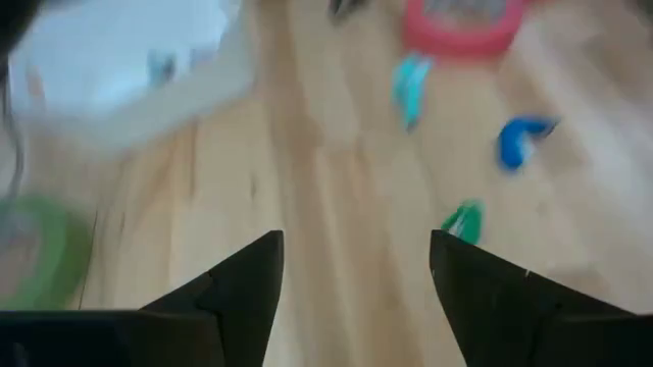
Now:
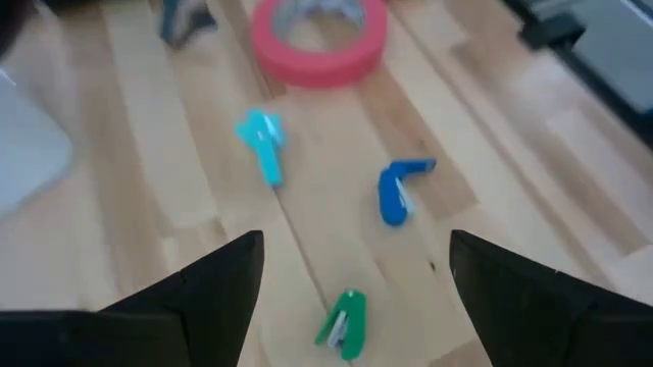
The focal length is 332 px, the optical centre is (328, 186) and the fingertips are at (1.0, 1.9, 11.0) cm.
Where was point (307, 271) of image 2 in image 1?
[429, 189]
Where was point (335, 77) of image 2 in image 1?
[469, 53]
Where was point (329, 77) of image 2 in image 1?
[464, 52]
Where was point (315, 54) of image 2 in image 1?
[452, 33]
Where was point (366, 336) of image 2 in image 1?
[480, 236]
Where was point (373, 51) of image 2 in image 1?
[509, 33]
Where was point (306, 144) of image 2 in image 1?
[439, 99]
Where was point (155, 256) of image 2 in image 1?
[309, 162]
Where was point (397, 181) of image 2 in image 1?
[517, 136]
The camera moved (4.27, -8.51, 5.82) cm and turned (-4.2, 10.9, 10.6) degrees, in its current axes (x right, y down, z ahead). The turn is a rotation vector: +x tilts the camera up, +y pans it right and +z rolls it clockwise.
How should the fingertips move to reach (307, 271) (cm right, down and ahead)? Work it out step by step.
Match in image 1: (429, 189)
Lens distortion: small
With the camera's turn undone = (429, 189) rotated by (4.2, -10.9, -10.6) degrees = (360, 153)
Shift in y = 153 - 271 = -118 px
Pixels from centre = 153 - 186 = -33 px
Depth = (focal length * move down - pixels from centre * move ahead) / shift = (332 * (-8.51) - (-33) * 5.82) / (-118) = (-2825.32 - (-192.06)) / (-118) = -2633.26 / (-118) = 22.3 cm
Right of the camera = (x - centre x) * depth / focal length = (307 - 328) * 22.3 / 332 = -1.4 cm
Down from the camera = (y - centre y) * depth / focal length = (271 - 186) * 22.3 / 332 = 5.7 cm
From the fingertips = (right, down, depth) - fingertips = (-1.4, 5.7, 22.3) - (1.0, 1.9, 11.0) = (-2.4, 3.8, 11.3) cm
Between the fingers? no
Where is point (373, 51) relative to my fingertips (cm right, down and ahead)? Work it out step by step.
Match in image 1: (509, 33)
Lens distortion: small
With the camera's turn undone = (509, 33) rotated by (4.2, -10.9, -10.6) degrees = (408, -9)
Shift in y = -9 - 51 = -60 px
Pixels from centre = -9 - 186 = -195 px
Depth = (focal length * move down - pixels from centre * move ahead) / shift = (332 * (-8.51) - (-195) * 5.82) / (-60) = (-2825.32 - (-1134.9)) / (-60) = -1690.42 / (-60) = 28.2 cm
Right of the camera = (x - centre x) * depth / focal length = (373 - 328) * 28.2 / 332 = 3.8 cm
Down from the camera = (y - centre y) * depth / focal length = (51 - 186) * 28.2 / 332 = -11.5 cm
From the fingertips = (right, down, depth) - fingertips = (3.8, -11.5, 28.2) - (1.0, 1.9, 11.0) = (2.8, -13.4, 17.2) cm
Between the fingers? no
